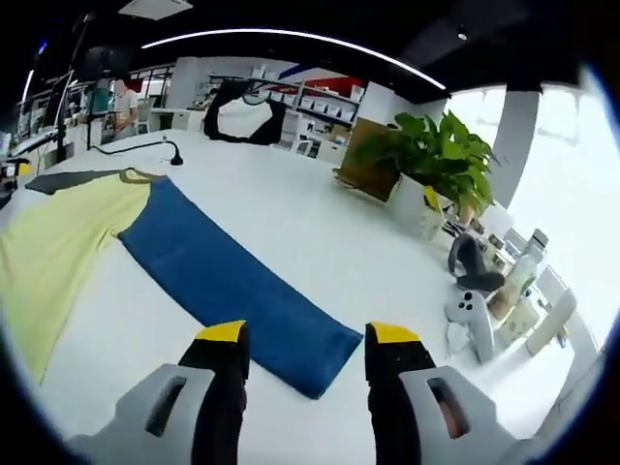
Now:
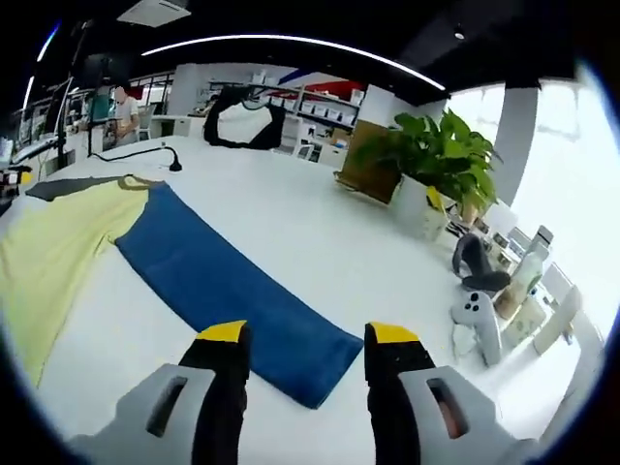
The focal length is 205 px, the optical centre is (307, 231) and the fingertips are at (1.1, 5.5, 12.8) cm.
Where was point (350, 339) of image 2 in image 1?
[349, 333]
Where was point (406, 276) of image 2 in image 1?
[402, 274]
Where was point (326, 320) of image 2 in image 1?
[327, 315]
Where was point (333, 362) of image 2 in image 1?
[333, 354]
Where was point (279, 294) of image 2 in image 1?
[281, 290]
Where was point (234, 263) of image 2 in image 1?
[237, 258]
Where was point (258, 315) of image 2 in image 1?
[260, 310]
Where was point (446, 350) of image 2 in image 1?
[440, 345]
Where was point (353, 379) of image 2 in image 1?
[351, 370]
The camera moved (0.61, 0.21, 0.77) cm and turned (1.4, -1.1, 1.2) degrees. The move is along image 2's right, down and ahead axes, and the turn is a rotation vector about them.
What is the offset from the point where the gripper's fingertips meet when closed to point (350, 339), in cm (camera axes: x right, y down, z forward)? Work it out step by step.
Match in image 1: (349, 333)
Lens distortion: too large to triangulate
Depth by eye ≈ 17.8 cm
Right of the camera ≈ 4.2 cm
Down from the camera ≈ 10.6 cm
Offset = (right, down, depth) - fingertips = (4.2, 10.6, 17.8) - (1.1, 5.5, 12.8) = (3.1, 5.1, 5.0) cm
Would closing now pinch that exact spot? no
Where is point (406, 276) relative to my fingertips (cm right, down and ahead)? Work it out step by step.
Match in image 1: (402, 274)
Lens distortion: small
With the camera's turn undone = (402, 274) rotated by (-1.4, 1.1, -1.2) degrees = (408, 278)
Parallax in x = 408 - 406 = 2 px, too small to triangulate
Depth by eye ≈ 30.4 cm
Right of the camera ≈ 16.3 cm
Down from the camera ≈ 7.4 cm
Offset = (right, down, depth) - fingertips = (16.3, 7.4, 30.4) - (1.1, 5.5, 12.8) = (15.2, 1.9, 17.6) cm
Would closing now pinch that exact spot? no
